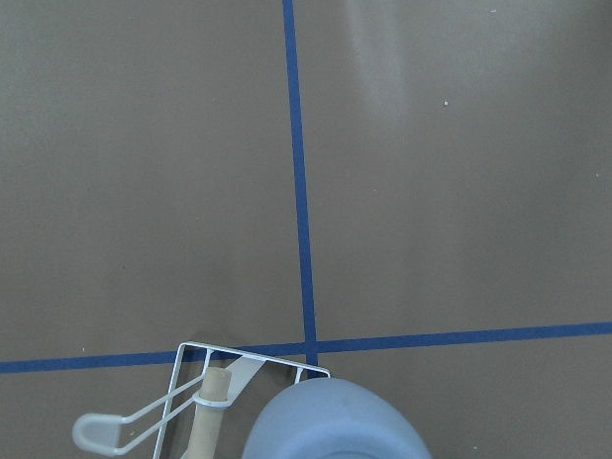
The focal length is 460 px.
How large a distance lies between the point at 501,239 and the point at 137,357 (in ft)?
1.104

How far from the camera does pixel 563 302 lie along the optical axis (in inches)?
15.60

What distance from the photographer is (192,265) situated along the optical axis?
412 mm

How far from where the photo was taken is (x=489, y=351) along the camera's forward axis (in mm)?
392

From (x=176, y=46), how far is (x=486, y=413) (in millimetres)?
435

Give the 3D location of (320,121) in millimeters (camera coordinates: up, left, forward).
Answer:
(101, -13, 428)

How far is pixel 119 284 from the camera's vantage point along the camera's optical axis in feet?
1.351

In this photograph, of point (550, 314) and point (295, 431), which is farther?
point (550, 314)

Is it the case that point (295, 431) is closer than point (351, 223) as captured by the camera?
Yes

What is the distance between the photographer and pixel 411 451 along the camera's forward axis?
0.599 ft

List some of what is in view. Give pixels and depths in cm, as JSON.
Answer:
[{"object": "cup", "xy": [336, 428], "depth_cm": 17.2}]

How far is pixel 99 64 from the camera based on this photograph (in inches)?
17.48

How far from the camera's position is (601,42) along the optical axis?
0.430 meters

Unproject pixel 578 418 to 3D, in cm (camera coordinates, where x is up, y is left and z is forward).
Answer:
(-15.9, -22.8, 38.2)

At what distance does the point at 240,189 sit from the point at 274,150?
48 mm

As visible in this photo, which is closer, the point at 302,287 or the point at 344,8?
the point at 302,287

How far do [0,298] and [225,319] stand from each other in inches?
8.12

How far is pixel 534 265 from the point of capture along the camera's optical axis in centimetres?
40.2
